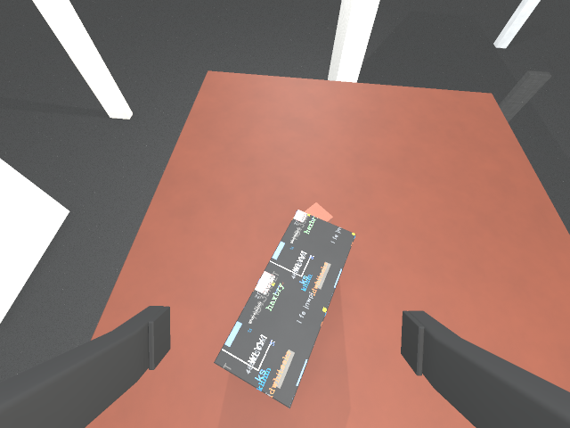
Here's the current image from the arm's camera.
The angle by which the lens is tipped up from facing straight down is 31 deg.
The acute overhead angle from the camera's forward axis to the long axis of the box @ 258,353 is 23 deg.
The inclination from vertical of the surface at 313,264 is 90 deg.
